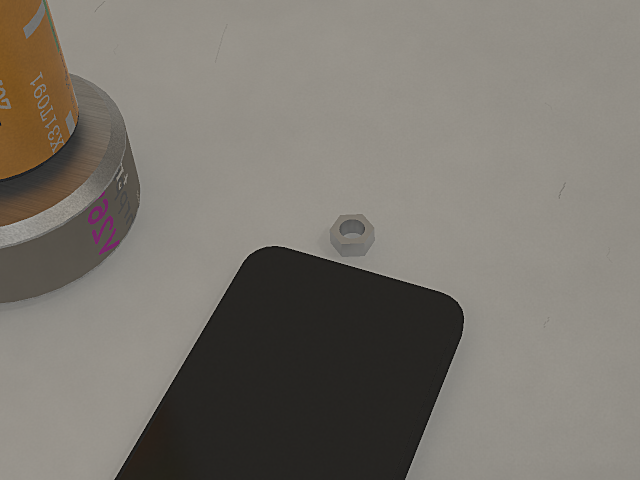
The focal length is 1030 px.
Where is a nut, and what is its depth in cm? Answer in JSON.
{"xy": [348, 227], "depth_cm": 34.4}
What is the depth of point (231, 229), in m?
0.350
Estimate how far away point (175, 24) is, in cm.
42.7
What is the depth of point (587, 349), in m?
0.311
